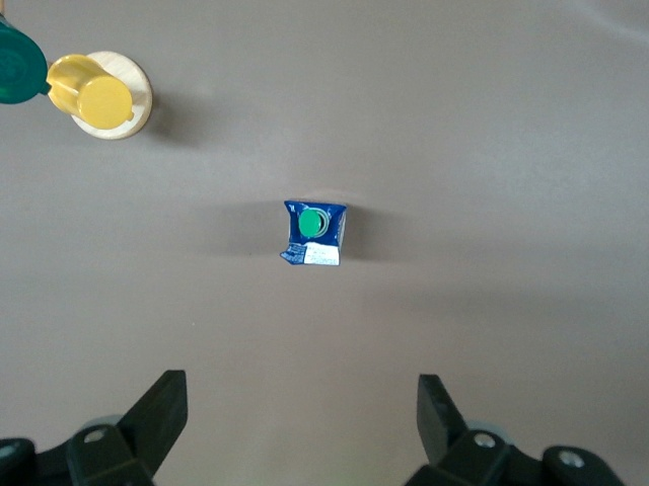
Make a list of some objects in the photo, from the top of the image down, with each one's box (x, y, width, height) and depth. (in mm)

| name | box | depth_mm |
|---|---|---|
| yellow cup | [47, 55, 87, 75] | 458 |
| blue carton | [281, 200, 66, 65] | 435 |

